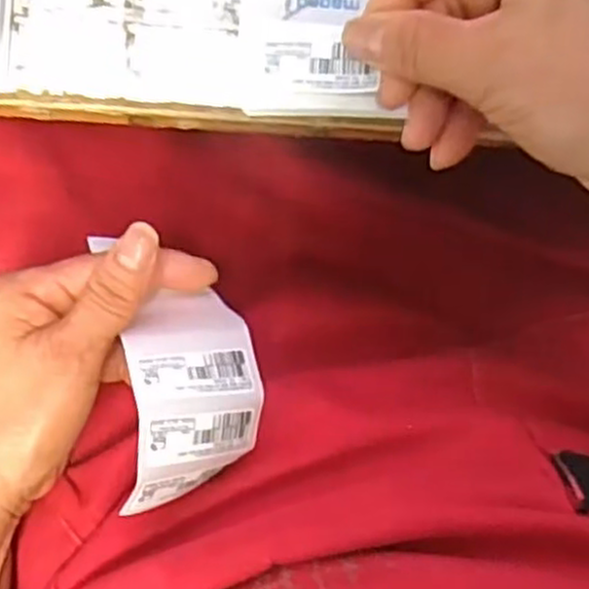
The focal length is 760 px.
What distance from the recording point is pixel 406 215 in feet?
1.432

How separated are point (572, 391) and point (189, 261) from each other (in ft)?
0.594

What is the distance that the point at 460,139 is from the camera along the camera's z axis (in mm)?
288

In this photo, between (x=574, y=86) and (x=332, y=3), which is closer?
(x=574, y=86)

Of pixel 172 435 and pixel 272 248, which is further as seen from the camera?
pixel 272 248

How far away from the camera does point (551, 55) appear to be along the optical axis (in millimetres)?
232

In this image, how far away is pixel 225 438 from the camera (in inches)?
11.51

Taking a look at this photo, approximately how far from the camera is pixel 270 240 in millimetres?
425

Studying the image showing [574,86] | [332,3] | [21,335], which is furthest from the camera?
[332,3]

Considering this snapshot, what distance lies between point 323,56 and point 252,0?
0.145 ft

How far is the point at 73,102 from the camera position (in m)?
0.308

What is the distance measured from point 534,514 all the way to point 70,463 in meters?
0.193

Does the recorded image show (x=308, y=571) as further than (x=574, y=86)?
Yes

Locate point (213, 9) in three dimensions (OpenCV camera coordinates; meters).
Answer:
(-0.032, -0.113, 0.310)

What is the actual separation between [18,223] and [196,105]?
11.4 centimetres

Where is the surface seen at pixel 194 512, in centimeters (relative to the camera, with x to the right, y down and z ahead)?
(-4.0, 8.8, 30.0)

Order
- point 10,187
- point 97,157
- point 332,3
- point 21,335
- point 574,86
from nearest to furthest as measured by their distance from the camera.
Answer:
1. point 574,86
2. point 21,335
3. point 332,3
4. point 10,187
5. point 97,157

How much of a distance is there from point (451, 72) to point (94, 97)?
0.460ft

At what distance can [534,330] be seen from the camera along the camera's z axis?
0.382 meters

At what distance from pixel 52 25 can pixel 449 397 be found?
222 millimetres

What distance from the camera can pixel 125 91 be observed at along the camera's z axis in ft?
1.011

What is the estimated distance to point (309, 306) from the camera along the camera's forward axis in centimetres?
40.3

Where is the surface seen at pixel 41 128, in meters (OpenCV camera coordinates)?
(-0.130, -0.085, 0.393)
